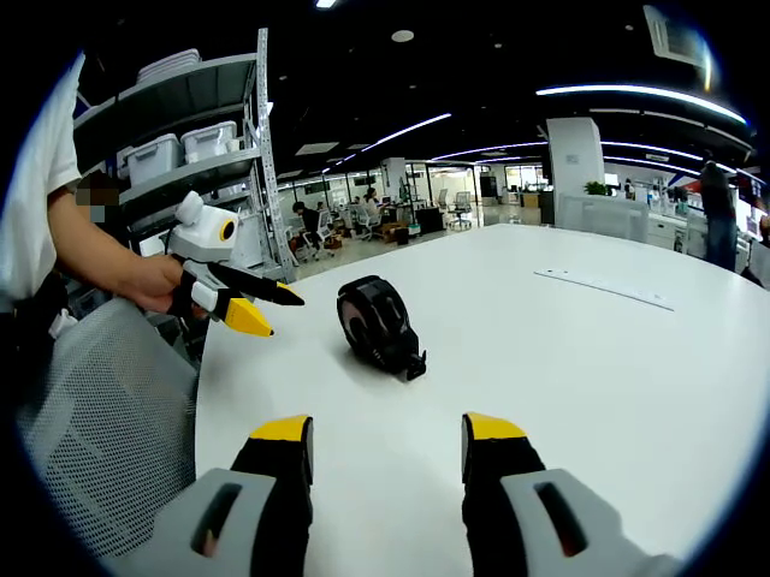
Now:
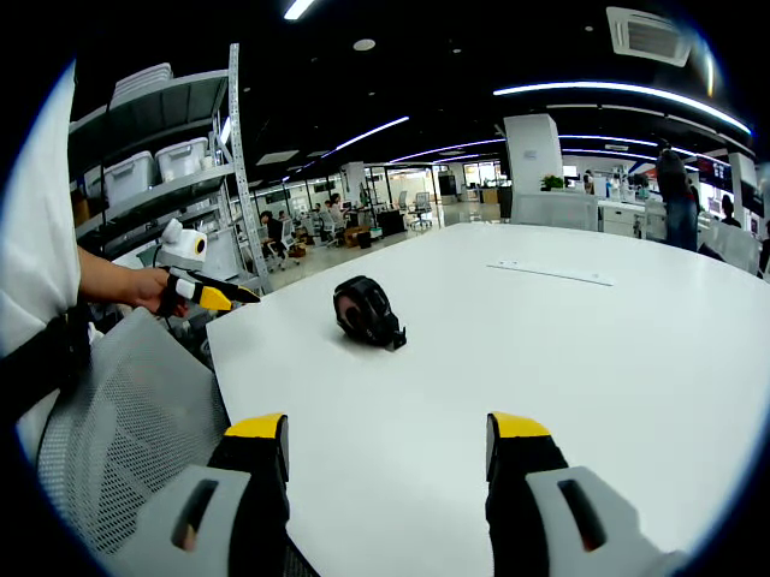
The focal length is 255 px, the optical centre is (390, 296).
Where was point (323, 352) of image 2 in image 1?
[322, 368]
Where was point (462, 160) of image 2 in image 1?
[504, 162]
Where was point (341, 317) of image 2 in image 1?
[345, 328]
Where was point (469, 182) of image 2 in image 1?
[511, 184]
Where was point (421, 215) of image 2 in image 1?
[461, 215]
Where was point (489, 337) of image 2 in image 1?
[535, 373]
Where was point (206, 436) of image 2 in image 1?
[169, 451]
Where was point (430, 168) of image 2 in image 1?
[471, 168]
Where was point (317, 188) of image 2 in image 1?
[357, 181]
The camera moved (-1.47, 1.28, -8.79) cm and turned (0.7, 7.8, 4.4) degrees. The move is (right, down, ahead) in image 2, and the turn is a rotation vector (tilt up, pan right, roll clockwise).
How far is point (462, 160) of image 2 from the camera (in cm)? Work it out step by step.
Same point in image 1: (504, 162)
Lens distortion: too large to triangulate
Depth by eye ≈ 478.4 cm
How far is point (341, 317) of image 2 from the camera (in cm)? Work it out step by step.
Same point in image 1: (345, 328)
Lens distortion: small
With the camera's turn undone = (345, 328) rotated by (-0.7, -7.8, -4.4) degrees = (311, 337)
Shift in x = 311 - 341 = -30 px
Pixels from centre = 311 - 390 = -79 px
Depth = (focal length × move right - pixels from centre × move ahead) / shift = (255 × (-1.47) - (-79) × (-8.79)) / (-30) = (-374.85 - 694.41) / (-30) = -1069.26 / (-30) = 35.6 cm
